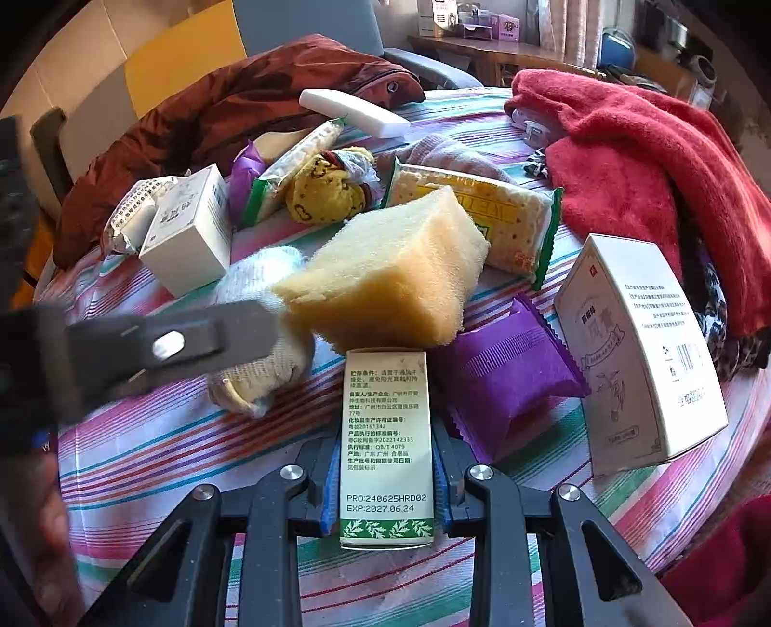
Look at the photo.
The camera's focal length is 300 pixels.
[INFO] the carton at [386, 467] width: 3 centimetres
[INFO] the purple packet at [496, 371]–the yellow sponge at [394, 279] distance: 5 centimetres
